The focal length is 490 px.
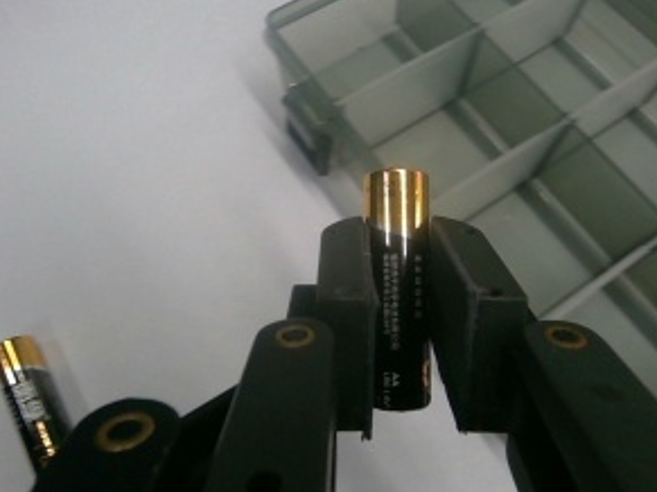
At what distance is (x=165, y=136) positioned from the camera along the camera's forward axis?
8.50 inches

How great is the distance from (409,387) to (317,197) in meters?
0.123

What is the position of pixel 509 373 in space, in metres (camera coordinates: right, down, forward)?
(0.026, 0.019, 0.070)

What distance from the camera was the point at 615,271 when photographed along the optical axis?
0.143m

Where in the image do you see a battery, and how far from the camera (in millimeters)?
[396,296], 94 millimeters

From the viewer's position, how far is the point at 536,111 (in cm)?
17.4

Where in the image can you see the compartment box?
[597, 147]

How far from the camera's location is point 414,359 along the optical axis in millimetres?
90

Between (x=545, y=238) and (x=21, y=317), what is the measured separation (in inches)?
8.01

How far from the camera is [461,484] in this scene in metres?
0.162

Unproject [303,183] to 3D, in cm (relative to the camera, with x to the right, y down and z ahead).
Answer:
(-1.0, -2.6, 20.5)

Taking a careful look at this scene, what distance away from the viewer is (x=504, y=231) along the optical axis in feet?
0.626

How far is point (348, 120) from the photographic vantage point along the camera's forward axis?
0.166m

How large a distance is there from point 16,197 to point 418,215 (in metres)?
0.186

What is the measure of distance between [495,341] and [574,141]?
4.83 inches

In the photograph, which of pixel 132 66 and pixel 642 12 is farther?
pixel 132 66

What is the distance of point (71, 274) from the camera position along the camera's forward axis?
0.643 ft

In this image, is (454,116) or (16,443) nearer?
(16,443)

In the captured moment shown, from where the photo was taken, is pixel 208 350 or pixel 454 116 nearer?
pixel 208 350
